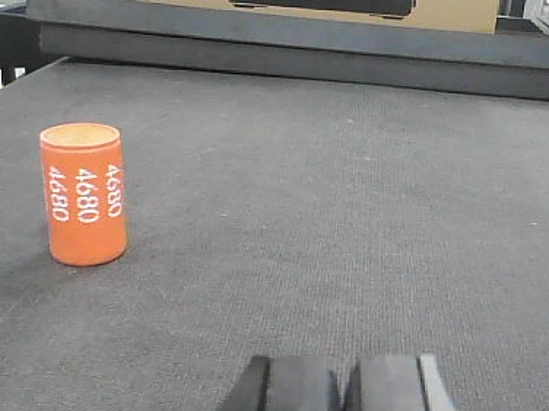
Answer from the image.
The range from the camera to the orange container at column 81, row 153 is 42 cm.
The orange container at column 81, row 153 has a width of 4 cm.
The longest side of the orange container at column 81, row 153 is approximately 9 cm.
